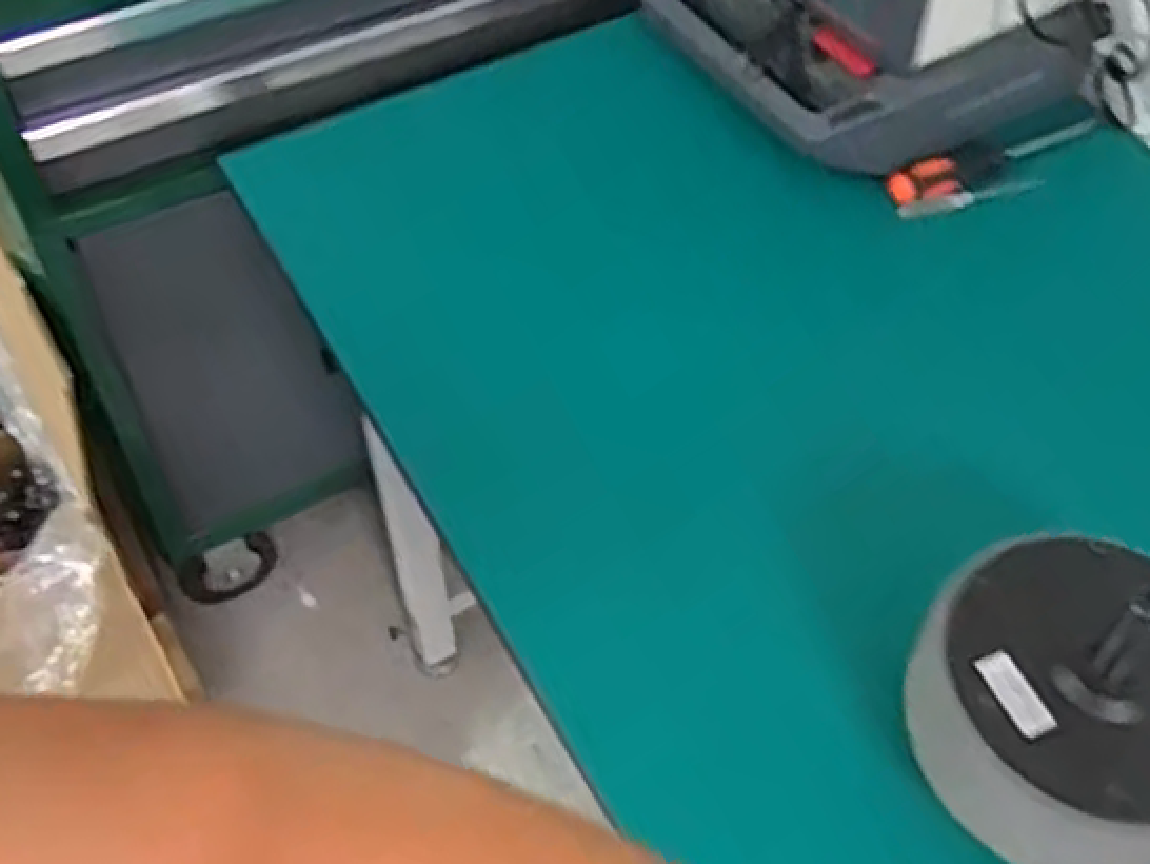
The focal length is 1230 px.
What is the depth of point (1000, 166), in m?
0.870
